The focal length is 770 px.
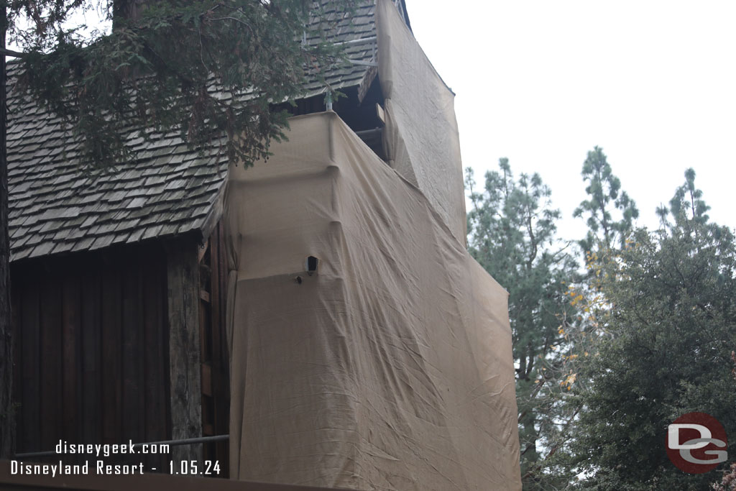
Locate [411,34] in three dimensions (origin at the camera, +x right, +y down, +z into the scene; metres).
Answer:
(0.52, -2.50, 9.17)

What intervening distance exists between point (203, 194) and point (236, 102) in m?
1.51

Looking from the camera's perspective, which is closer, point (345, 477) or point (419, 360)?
point (345, 477)

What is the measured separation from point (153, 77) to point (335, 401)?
265 cm

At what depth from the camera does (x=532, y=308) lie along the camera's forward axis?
20.6 metres

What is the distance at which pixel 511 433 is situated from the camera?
8.12m

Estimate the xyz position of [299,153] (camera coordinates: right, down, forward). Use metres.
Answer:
(-0.53, -0.71, 5.96)

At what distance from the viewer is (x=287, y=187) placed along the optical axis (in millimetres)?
5871

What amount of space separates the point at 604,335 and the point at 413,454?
1011 cm

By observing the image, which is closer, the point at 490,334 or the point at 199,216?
the point at 199,216

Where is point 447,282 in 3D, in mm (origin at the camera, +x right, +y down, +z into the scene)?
(744, 343, 7242)

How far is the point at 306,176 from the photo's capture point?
5.85 meters

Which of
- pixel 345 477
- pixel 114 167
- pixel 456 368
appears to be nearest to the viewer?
pixel 345 477

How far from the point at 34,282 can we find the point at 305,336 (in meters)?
3.42

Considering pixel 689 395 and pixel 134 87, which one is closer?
pixel 134 87

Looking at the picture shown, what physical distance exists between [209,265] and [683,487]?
8.14m

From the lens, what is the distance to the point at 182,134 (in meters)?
5.82

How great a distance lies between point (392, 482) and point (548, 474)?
1030 cm

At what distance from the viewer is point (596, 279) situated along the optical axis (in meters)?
17.5

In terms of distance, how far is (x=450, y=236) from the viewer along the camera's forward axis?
7543mm

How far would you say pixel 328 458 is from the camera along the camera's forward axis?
16.4 feet

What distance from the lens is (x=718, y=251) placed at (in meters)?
13.2

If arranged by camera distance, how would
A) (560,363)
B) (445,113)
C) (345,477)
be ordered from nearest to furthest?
(345,477) → (445,113) → (560,363)
